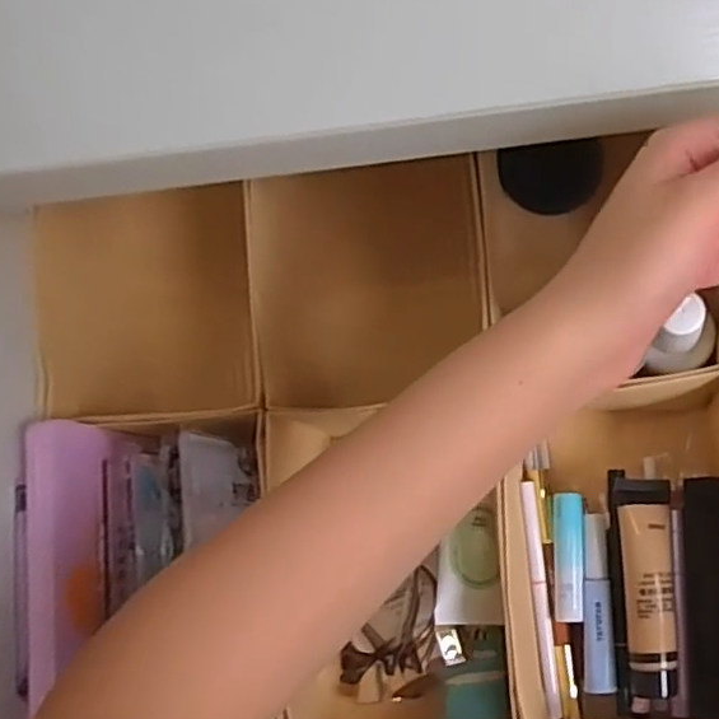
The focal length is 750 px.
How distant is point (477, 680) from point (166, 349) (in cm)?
27.7

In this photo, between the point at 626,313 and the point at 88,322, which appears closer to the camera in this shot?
the point at 626,313

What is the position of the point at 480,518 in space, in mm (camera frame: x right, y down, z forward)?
(63, 84, 382)

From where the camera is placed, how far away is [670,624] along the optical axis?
1.115ft

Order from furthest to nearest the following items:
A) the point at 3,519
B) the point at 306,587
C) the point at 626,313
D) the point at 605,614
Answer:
the point at 3,519 > the point at 605,614 > the point at 306,587 > the point at 626,313

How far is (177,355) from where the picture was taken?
1.691 ft

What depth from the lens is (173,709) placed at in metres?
0.255

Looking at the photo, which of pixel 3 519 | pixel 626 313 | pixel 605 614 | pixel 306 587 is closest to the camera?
pixel 626 313

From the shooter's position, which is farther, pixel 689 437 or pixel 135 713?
pixel 689 437

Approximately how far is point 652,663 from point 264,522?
211mm

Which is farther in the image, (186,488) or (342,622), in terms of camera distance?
(186,488)

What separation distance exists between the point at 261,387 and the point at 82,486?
9.9 cm

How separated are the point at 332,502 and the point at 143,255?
11.61 inches

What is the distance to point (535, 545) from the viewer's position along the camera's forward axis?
1.270ft

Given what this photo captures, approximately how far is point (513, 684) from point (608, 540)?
96 millimetres

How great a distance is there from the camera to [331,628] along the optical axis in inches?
10.75

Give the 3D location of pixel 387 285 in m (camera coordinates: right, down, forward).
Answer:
(0.021, -0.040, 0.477)

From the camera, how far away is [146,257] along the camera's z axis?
503 mm

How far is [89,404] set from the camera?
46.5 cm

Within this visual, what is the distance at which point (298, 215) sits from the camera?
0.438 m

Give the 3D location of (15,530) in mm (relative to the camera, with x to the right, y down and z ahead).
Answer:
(-155, 86, 395)

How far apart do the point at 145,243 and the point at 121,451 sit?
0.457 feet

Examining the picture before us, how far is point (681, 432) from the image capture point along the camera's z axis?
0.394 metres
